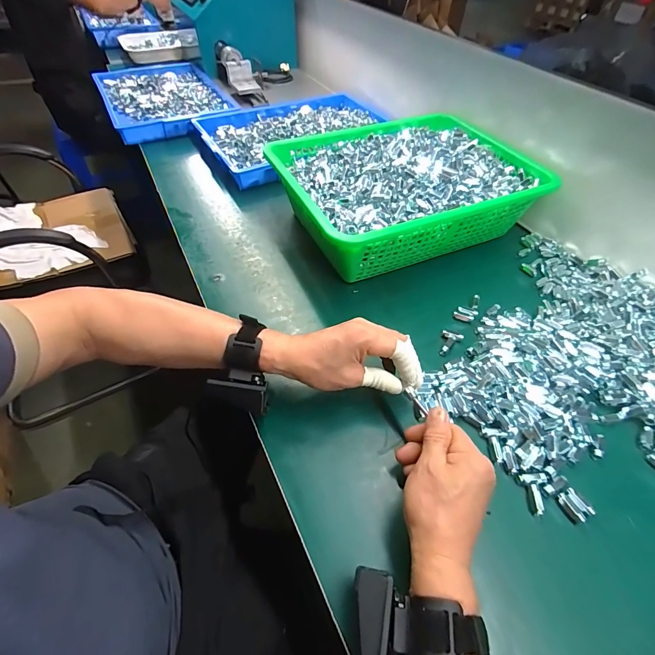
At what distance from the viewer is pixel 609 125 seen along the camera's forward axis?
0.504 m

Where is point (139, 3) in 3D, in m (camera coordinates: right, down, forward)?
(-0.687, -1.187, 1.329)

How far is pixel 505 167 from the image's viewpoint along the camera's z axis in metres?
0.600

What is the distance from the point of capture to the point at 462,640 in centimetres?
24.2

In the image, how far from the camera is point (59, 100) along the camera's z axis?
52.05 inches

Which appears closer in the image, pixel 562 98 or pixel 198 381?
pixel 562 98

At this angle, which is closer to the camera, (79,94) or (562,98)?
(562,98)

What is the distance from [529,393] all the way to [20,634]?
0.477m

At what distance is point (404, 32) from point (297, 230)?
0.533 meters

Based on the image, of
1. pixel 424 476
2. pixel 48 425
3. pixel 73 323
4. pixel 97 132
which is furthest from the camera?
pixel 97 132

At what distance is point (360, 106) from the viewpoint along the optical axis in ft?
3.045

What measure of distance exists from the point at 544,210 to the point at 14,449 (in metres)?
1.525

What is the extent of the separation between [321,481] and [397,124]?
2.109ft

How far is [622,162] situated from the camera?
0.510 m

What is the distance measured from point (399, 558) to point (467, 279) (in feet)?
1.281

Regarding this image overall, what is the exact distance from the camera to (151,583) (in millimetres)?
388

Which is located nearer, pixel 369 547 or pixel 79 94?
pixel 369 547

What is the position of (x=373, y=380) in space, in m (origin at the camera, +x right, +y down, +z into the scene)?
(0.048, 0.054, 0.378)

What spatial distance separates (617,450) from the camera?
39.5 centimetres

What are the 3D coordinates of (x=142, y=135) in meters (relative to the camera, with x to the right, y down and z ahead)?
(-0.423, -0.441, 0.837)

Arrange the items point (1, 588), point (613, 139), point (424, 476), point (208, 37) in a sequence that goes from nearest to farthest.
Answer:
point (1, 588) < point (424, 476) < point (613, 139) < point (208, 37)

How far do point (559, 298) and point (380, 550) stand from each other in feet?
1.418

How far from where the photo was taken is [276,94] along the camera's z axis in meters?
1.041
